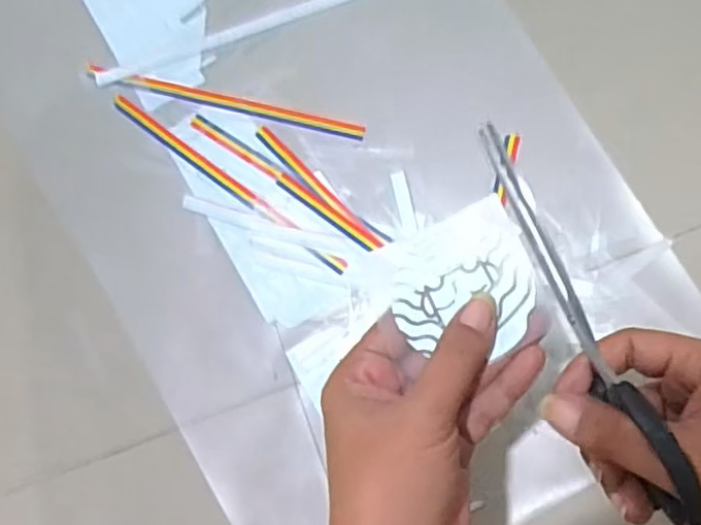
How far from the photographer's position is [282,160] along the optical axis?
0.544 m

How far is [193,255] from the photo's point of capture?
0.543 meters

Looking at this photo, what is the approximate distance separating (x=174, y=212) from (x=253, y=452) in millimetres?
185

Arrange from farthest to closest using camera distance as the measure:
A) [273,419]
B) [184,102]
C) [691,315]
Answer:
[184,102] → [273,419] → [691,315]

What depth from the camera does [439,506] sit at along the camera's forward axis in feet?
1.016

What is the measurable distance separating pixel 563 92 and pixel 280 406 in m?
0.293

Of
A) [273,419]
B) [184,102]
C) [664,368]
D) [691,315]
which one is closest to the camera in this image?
[664,368]

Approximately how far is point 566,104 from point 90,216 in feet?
1.162

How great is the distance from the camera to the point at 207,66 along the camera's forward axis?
0.574m

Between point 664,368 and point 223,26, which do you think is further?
point 223,26

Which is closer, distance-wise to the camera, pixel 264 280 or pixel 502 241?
pixel 502 241

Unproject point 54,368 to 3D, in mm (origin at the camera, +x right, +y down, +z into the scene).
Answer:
(-227, 83, 574)

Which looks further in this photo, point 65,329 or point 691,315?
point 65,329

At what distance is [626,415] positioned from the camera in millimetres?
306

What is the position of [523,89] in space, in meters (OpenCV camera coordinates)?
(0.120, -0.119, 0.512)

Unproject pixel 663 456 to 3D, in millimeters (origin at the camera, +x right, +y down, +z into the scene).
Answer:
(133, 82, 293)

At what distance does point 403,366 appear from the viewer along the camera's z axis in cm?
35.5

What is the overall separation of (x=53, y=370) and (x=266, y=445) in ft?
0.617

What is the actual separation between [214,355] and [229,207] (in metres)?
0.108

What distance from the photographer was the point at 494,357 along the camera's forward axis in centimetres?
34.7

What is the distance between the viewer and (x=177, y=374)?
1.707ft

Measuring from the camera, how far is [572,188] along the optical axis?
496 millimetres

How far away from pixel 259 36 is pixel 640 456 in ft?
1.362
